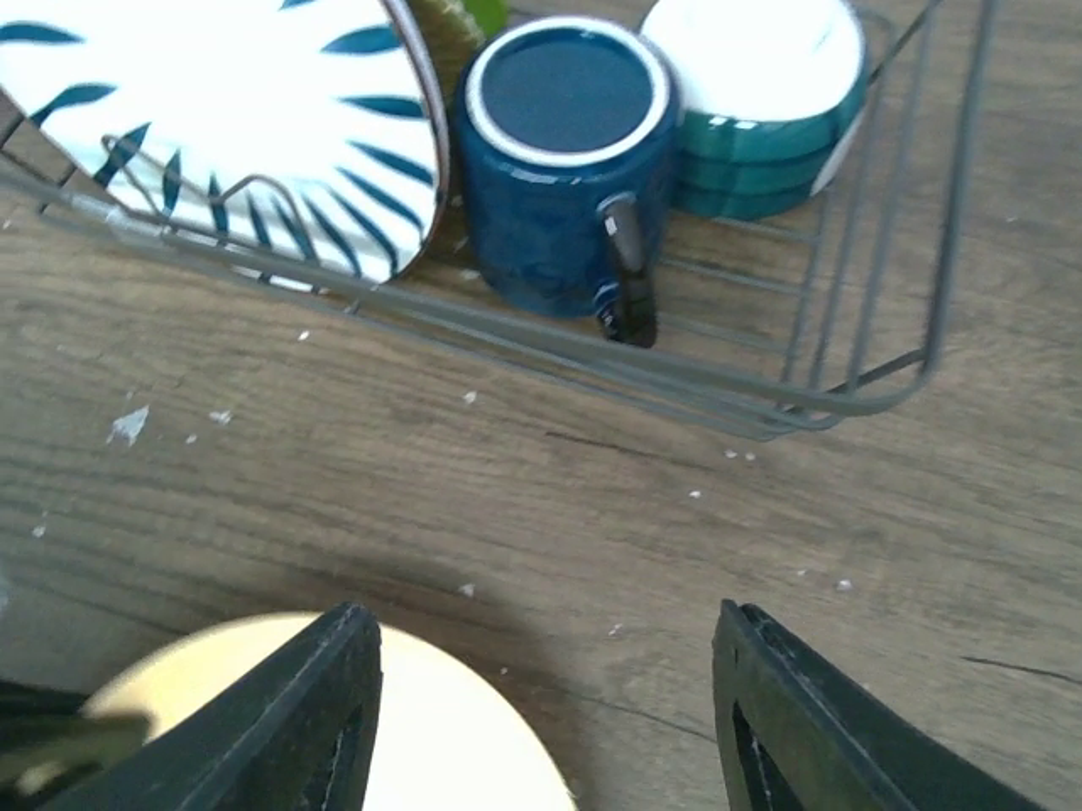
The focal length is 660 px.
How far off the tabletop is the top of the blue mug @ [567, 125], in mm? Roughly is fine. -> 109
